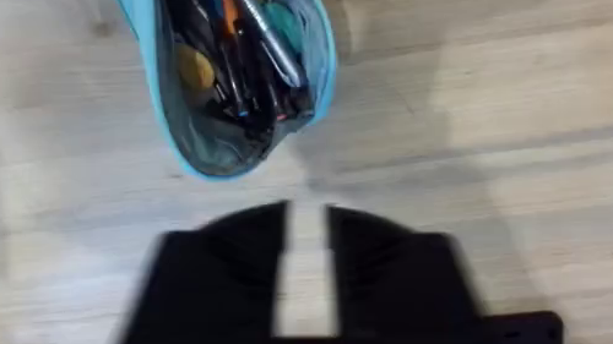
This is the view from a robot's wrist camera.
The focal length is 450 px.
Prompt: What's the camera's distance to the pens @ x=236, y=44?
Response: About 0.310 metres from the camera.

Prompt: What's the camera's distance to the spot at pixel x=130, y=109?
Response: About 0.367 metres from the camera.

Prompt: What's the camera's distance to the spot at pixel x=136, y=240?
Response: About 0.401 metres from the camera.

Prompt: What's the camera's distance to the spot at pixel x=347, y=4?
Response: About 0.338 metres from the camera.

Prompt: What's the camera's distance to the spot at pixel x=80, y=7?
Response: About 0.345 metres from the camera.

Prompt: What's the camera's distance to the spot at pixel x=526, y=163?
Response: About 0.368 metres from the camera.

